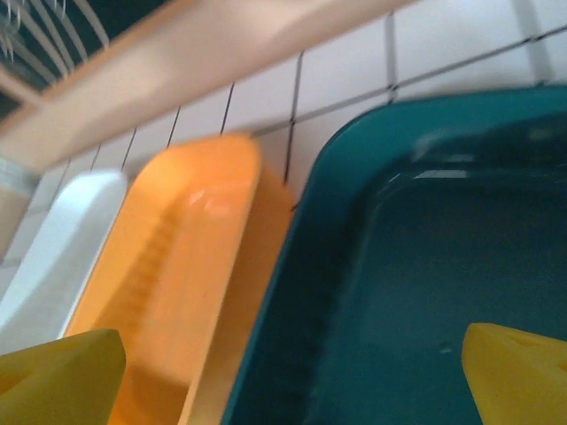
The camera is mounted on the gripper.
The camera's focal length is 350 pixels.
* **nearer item, the spot at pixel 517,374 vs the spot at pixel 389,96:** The spot at pixel 517,374
* **nearer item, the spot at pixel 49,265 vs the spot at pixel 551,403:** The spot at pixel 551,403
* **nearer item, the spot at pixel 540,289 vs the spot at pixel 459,164:** The spot at pixel 540,289
